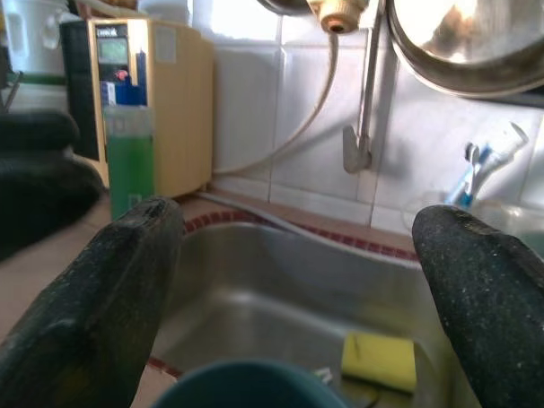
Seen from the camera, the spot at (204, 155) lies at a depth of 64.8 centimetres.
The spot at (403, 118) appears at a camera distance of 52.5 centimetres.
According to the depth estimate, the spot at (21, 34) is 63.9 centimetres from the camera.
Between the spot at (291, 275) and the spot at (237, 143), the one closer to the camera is the spot at (291, 275).
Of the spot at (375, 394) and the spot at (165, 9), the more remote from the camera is the spot at (165, 9).
